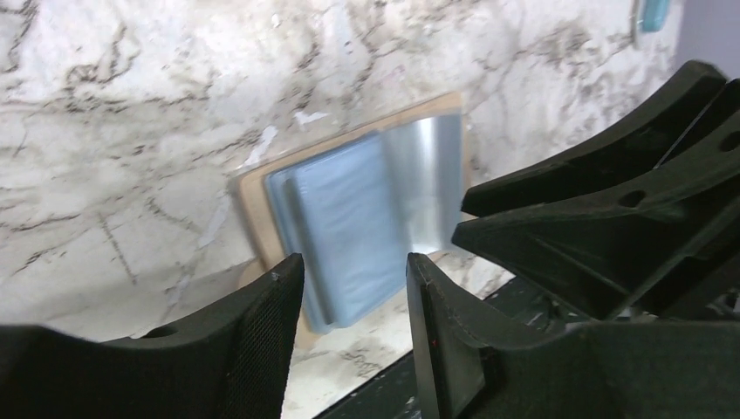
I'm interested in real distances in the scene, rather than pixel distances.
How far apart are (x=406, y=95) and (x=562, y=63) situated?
0.198 metres

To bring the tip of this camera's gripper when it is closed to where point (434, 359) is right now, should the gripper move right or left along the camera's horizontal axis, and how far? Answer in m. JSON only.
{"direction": "right", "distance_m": 0.022}

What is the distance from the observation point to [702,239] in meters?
0.136

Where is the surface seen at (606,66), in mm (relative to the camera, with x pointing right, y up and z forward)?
(248, 157, 398)

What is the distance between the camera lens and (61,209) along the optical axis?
0.431ft

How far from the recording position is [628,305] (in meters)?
0.162

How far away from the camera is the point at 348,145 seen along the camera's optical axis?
0.193m

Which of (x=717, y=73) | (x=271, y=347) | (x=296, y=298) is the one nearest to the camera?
(x=271, y=347)

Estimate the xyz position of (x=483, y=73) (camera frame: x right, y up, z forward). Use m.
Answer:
(0.078, 0.100, 0.267)

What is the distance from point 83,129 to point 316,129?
0.095 metres

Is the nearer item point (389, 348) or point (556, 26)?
point (389, 348)

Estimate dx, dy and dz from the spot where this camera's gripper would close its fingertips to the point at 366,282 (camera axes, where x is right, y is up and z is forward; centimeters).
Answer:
(0.3, -2.0, 6.4)

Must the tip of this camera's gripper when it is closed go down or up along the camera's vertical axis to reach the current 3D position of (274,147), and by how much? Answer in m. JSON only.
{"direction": "up", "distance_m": 0.050}

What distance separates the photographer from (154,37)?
5.45 inches

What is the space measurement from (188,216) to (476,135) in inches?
7.94

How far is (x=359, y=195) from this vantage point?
19.8cm

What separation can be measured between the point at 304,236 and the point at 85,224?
0.087m

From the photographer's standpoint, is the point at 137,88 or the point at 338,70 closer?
the point at 137,88

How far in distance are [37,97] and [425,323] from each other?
5.59 inches

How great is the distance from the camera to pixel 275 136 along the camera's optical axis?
6.95 inches

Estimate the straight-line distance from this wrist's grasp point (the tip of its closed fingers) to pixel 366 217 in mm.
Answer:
58

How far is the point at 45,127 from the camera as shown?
124mm

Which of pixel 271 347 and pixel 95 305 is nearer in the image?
pixel 271 347

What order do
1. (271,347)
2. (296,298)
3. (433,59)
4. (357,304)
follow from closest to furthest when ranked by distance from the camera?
1. (271,347)
2. (296,298)
3. (357,304)
4. (433,59)

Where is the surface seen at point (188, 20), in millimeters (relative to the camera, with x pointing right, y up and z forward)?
(-71, 75, 144)

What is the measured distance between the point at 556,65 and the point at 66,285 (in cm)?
36.9

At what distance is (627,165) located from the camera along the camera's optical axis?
0.176 metres
